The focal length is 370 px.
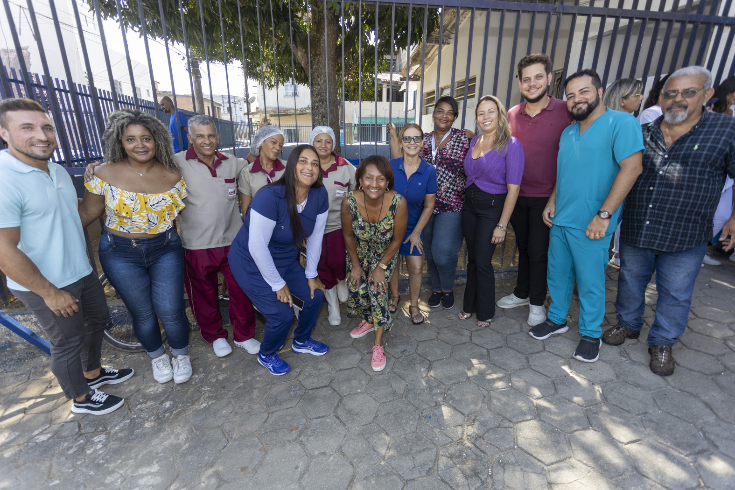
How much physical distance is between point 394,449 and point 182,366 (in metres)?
1.83

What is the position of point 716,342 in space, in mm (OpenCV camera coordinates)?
(3072, 858, 3268)

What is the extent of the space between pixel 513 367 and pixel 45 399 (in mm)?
3630

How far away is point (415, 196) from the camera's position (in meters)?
3.29

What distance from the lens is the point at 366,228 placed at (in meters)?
3.05

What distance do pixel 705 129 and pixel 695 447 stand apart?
211cm

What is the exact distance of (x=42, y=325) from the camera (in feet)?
7.77

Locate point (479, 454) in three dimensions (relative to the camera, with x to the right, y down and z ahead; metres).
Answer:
(0.68, 1.27, 2.25)

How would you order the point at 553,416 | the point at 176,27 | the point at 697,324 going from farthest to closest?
1. the point at 176,27
2. the point at 697,324
3. the point at 553,416

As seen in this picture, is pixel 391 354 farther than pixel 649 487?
Yes

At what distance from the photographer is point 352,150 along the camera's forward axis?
1143 cm

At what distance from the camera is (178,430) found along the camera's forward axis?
97.9 inches

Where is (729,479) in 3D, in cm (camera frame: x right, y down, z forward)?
(200, 129, 204)

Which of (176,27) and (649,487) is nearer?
(649,487)

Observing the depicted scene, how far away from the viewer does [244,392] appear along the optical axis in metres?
2.82

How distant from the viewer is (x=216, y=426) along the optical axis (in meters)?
2.51

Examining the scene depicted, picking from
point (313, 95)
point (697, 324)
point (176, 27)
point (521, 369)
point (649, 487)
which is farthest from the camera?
point (313, 95)

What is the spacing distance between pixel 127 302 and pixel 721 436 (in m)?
4.10

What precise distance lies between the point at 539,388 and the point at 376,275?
4.92 ft

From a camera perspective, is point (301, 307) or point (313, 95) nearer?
point (301, 307)

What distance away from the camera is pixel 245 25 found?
621cm

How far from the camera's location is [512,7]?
3754 millimetres

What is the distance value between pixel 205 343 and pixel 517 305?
3157 millimetres
